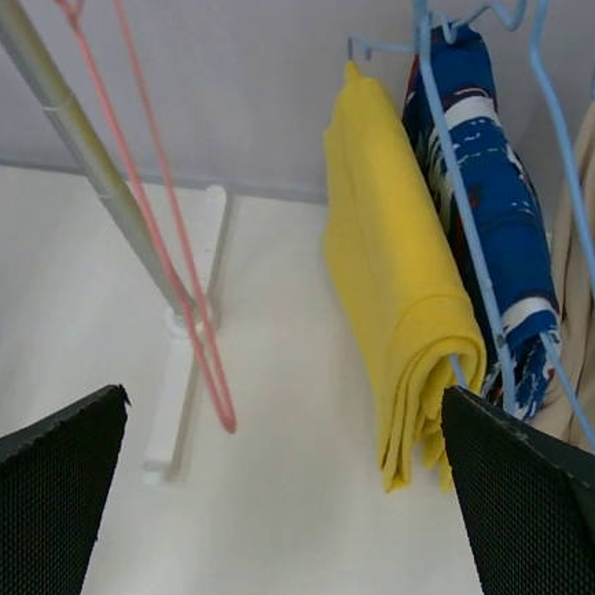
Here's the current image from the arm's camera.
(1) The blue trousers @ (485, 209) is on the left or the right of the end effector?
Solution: Right.
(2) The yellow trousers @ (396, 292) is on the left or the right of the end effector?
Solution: Right.
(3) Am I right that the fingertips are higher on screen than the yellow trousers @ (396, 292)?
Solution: No.
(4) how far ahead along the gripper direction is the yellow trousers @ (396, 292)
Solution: 0.122 meters.
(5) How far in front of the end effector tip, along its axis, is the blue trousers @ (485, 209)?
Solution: 0.175 meters.
